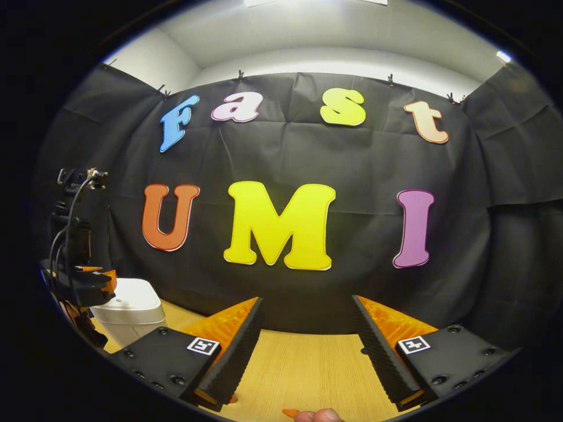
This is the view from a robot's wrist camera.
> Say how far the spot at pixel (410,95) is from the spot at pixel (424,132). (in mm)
337 mm
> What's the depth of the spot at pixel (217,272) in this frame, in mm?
615 mm
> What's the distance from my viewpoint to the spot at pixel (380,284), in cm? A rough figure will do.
52 cm
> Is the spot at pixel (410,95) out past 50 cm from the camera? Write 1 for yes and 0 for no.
1
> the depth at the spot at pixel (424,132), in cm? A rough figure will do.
60 cm
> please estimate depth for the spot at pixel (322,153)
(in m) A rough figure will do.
0.64 m
